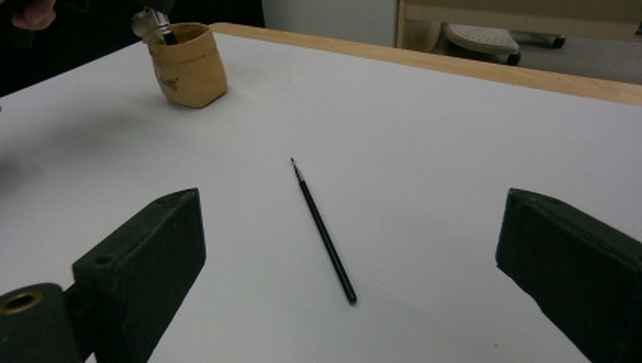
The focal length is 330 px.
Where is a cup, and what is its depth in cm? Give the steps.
Location: (188, 71)
Opposite edges: (173, 24), (200, 106)
Apparent span = sqrt((200 - 173)^2 + (106 - 24)^2) = 86 px
Real span: about 10.4 cm
Distance from the camera = focal length * real span / apparent span = 330 * 10.4 / 86 = 39.9 cm
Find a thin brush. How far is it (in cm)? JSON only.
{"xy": [323, 227], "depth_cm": 24.2}
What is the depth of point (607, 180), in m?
0.26
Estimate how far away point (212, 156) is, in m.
0.32
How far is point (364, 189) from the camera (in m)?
0.27
